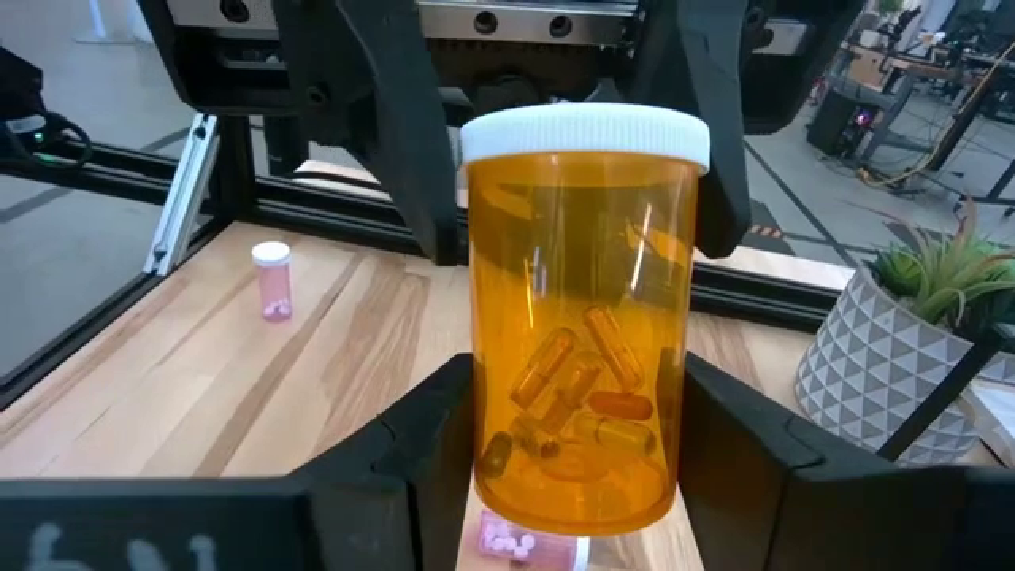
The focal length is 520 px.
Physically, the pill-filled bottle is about 6.9 centimeters in length.
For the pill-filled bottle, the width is 3.8 centimeters.
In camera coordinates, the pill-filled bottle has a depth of 8.3 centimeters.
